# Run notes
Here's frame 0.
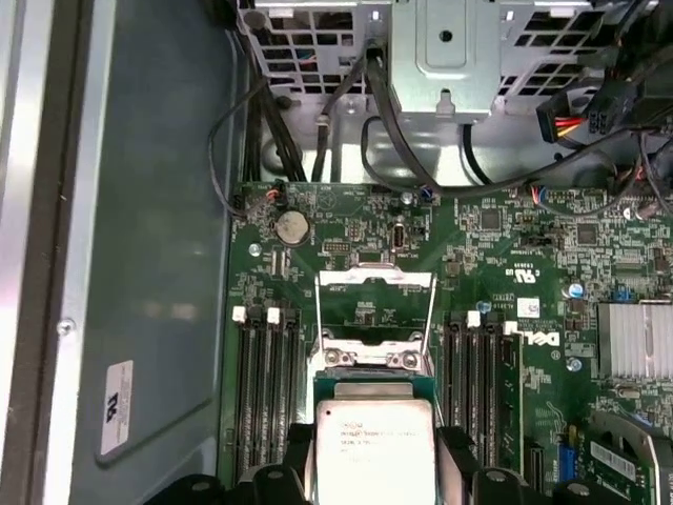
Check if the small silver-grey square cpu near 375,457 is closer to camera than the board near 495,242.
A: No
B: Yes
B
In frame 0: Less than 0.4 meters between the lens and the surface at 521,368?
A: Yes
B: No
A
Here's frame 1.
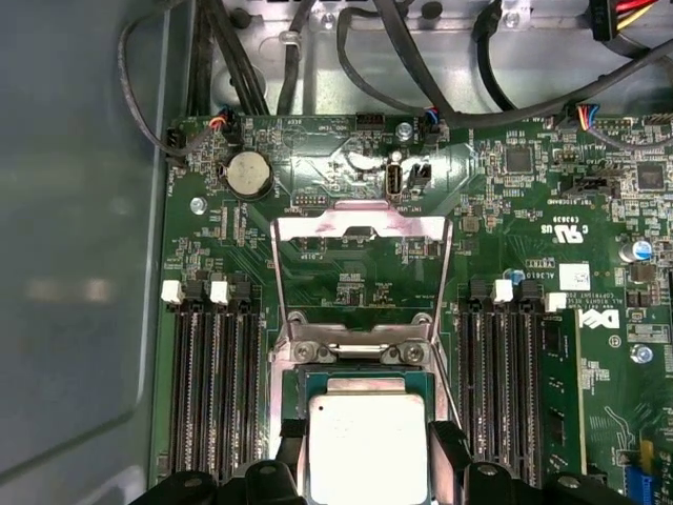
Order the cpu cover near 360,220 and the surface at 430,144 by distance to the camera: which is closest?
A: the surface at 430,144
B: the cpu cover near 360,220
B
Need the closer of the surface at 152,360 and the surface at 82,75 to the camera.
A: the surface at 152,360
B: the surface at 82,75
B
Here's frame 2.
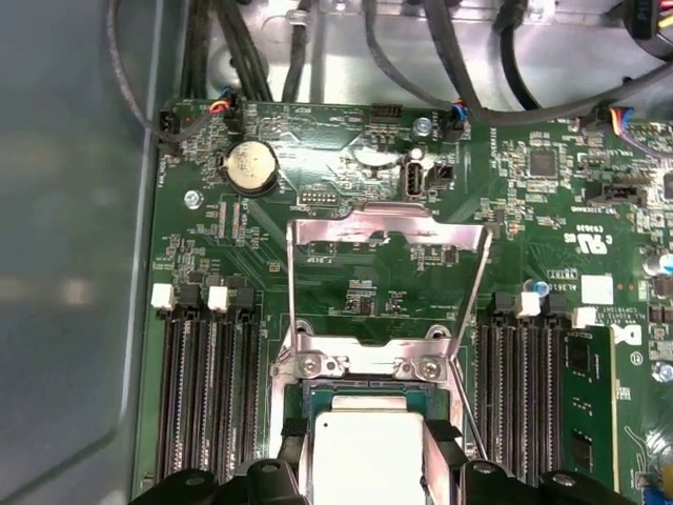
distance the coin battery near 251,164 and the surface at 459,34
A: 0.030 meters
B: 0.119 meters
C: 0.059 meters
B
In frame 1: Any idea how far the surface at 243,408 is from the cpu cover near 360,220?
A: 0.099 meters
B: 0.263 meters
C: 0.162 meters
A
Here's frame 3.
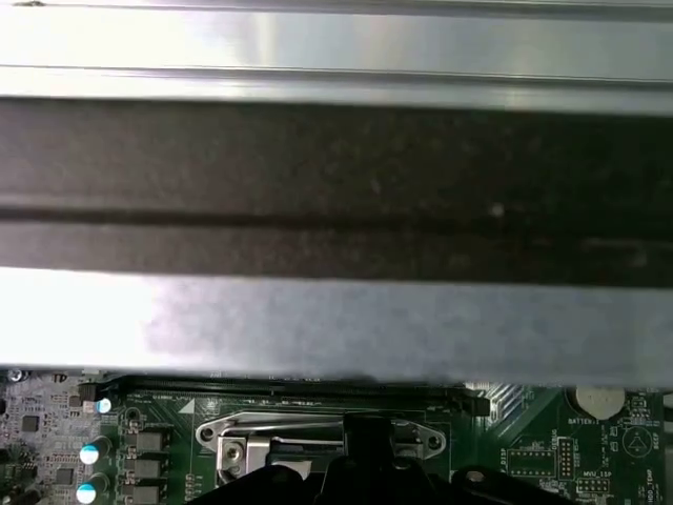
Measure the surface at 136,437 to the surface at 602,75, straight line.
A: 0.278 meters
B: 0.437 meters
A
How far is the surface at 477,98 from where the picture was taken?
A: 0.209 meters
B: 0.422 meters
A
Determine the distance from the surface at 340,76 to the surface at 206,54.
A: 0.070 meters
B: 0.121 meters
A
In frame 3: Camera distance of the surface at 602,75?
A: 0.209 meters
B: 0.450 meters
A
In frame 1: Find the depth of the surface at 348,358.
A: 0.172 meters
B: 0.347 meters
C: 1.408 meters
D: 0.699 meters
A
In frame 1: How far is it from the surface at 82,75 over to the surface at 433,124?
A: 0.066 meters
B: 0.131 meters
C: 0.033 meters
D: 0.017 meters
B
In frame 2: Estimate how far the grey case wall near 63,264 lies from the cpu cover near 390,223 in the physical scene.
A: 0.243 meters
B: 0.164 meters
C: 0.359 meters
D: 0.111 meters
D
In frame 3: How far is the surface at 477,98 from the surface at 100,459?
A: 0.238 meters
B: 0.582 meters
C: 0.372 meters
A
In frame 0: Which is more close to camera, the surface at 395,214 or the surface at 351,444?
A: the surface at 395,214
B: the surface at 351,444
B
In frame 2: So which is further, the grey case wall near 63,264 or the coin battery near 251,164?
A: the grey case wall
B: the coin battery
B
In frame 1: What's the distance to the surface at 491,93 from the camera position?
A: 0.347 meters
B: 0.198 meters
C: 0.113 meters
B
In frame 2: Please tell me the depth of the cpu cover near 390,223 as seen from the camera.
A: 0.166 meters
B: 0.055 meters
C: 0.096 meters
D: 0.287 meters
A
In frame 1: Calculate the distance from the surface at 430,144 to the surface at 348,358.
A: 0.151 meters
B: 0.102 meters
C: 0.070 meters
B
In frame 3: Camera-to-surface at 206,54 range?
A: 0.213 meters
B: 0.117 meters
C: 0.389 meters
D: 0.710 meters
A
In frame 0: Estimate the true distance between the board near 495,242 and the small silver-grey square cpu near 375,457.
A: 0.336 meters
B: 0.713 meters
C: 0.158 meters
C
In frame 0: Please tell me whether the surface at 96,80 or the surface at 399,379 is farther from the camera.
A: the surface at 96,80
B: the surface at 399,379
B
